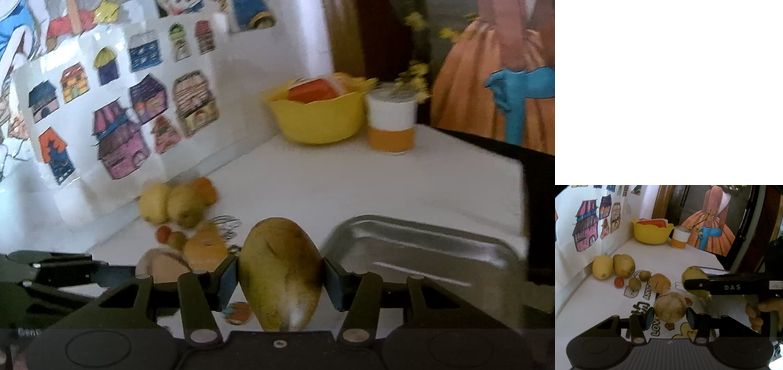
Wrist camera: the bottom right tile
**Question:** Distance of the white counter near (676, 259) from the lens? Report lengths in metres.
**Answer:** Somewhere near 0.416 m.

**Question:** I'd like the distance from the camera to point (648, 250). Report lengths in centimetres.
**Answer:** It's about 42.3 cm away.

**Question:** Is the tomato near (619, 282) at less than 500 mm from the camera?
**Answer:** yes

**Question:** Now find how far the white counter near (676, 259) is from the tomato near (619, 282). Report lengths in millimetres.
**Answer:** Looks like 256 mm.

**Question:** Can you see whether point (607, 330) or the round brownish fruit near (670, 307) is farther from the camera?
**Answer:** Farther: the round brownish fruit near (670, 307)

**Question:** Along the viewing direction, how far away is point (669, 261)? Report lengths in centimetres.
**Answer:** It's 38.7 cm away.

